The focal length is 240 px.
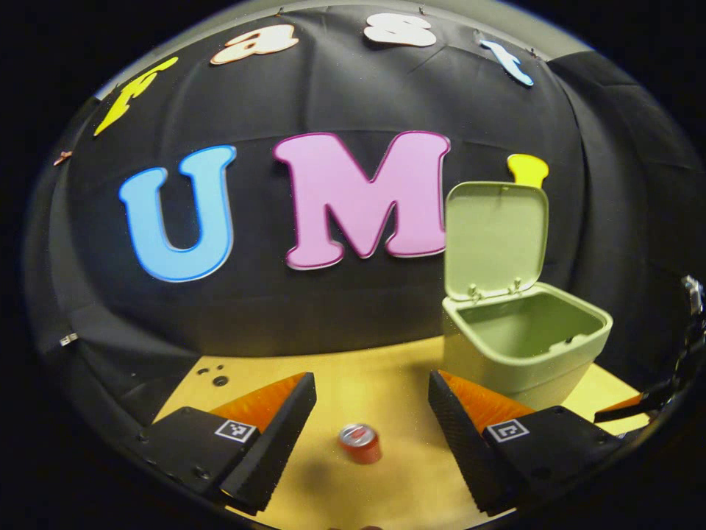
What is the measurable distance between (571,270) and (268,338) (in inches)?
39.37

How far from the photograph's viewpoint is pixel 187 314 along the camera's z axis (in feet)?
1.674

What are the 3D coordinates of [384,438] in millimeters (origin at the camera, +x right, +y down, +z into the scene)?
(54, 370, 327)

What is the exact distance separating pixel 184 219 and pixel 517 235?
0.639 meters

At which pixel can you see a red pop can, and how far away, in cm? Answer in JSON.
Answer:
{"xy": [359, 443], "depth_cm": 24.0}

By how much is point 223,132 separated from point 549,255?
3.016 feet

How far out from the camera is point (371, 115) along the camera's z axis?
1.277ft

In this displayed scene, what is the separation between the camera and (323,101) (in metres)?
0.370

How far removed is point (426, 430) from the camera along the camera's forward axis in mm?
328

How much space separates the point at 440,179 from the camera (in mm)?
434

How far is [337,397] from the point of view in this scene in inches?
18.30

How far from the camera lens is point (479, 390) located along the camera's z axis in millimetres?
103

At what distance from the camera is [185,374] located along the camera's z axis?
554 millimetres

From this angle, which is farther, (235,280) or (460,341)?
(235,280)

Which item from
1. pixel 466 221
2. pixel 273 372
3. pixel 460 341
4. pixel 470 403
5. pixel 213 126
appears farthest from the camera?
pixel 273 372

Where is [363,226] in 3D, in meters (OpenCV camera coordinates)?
(0.021, -0.088, 0.467)

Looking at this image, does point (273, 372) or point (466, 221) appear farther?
point (273, 372)

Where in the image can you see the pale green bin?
[521,353]

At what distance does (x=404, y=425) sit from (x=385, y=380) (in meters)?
0.156
